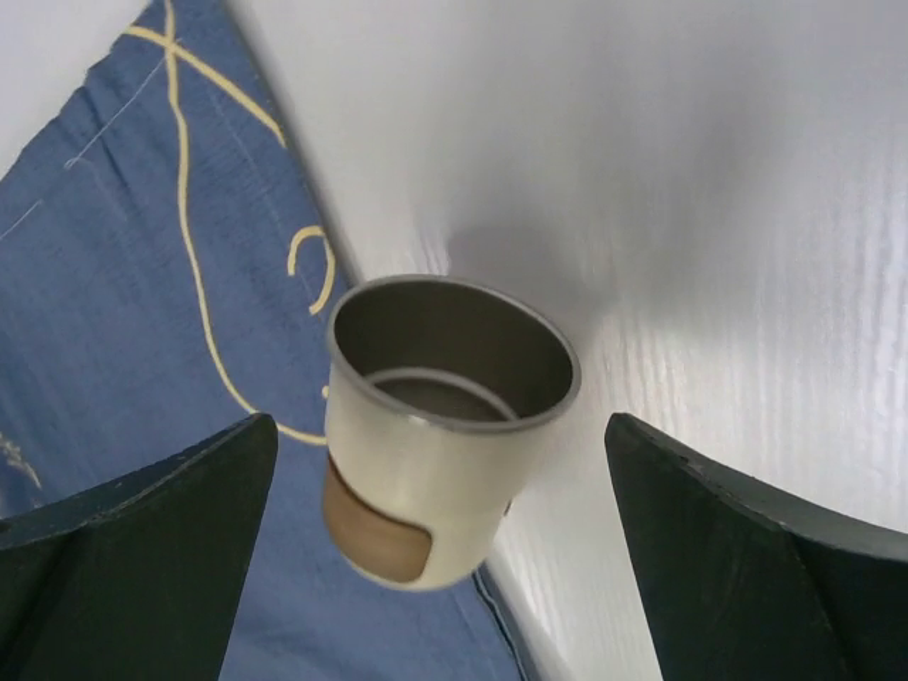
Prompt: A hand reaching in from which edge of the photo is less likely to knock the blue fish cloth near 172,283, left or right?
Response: right

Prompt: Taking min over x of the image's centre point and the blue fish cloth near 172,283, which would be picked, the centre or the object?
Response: the object

